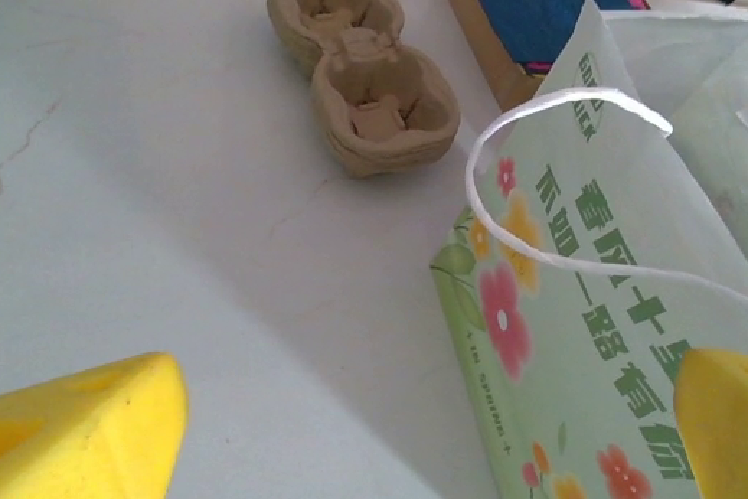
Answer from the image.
(1) Find the distance between the brown pulp cup carrier at x=385, y=106 and the camera. In centimeters, please. Roughly is fine. Format: JSON
Solution: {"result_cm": 48}
(2) fingertips to the bag at x=578, y=296, forward component along the approach axis only, in centimeters? Roughly is fine. Format: JSON
Solution: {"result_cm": 13}
(3) What's the left-right separation from the fingertips to the brown pulp cup carrier at x=385, y=106, in centimeters? Roughly is fine. Format: JSON Use signs: + is right.
Solution: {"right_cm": -3}
(4) What's the sideways correction so the jaws line up with the bag at x=578, y=296, in centimeters? Roughly is fine. Format: JSON Count right as positive.
Solution: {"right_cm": 7}
